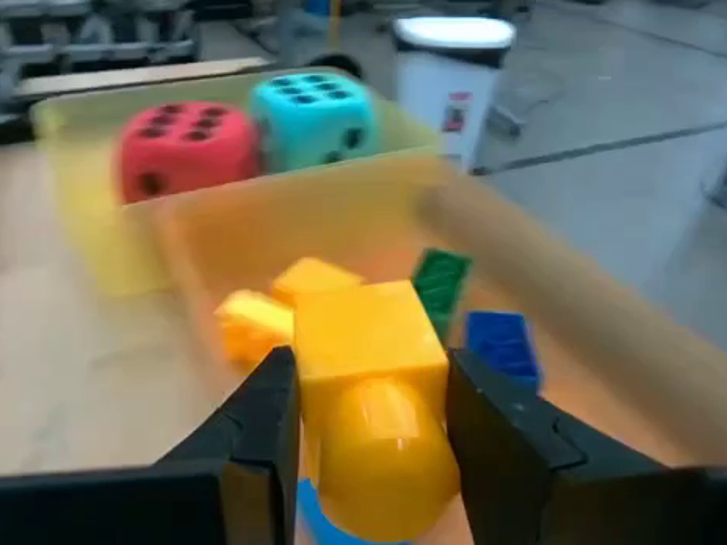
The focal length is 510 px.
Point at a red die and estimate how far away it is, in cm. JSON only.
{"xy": [185, 149], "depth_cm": 29.8}
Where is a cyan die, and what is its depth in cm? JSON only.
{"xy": [311, 115], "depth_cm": 34.5}
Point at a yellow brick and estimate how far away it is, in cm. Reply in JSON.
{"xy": [361, 339], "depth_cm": 10.9}
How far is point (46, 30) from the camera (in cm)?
179.2
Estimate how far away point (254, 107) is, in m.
0.37
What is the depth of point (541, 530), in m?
0.07
